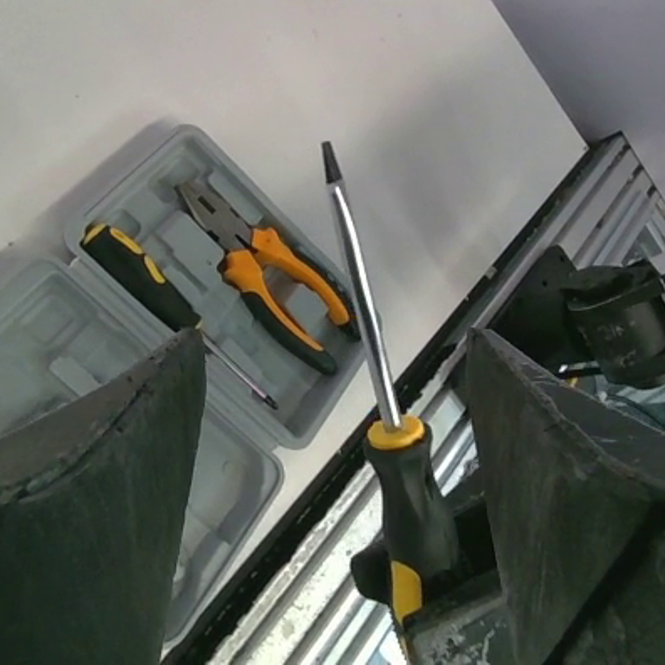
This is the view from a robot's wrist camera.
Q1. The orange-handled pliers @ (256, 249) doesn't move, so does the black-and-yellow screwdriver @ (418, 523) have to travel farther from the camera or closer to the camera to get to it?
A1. Farther

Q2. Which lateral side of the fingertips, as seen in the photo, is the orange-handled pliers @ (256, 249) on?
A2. Left

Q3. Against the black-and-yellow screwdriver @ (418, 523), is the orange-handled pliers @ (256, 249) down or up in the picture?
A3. Up

